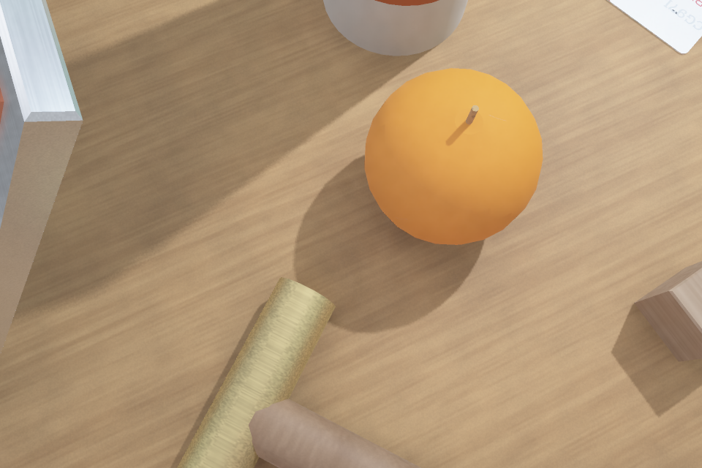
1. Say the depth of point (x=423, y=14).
0.277 m
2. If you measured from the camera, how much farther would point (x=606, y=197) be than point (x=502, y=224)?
0.048 m
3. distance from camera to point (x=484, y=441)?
0.257 m
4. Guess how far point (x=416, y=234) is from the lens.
0.248 m
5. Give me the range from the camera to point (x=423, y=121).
0.226 m
